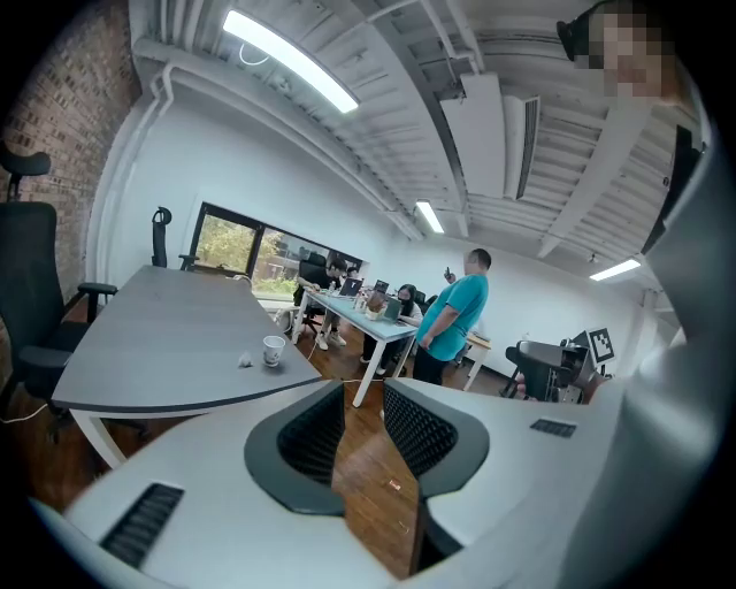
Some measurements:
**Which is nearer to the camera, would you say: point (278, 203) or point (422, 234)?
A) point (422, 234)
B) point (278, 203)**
B

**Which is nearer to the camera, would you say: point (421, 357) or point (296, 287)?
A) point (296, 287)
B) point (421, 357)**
B

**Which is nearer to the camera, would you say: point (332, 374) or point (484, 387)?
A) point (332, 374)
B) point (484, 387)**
A

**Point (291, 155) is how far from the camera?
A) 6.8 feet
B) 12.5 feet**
A

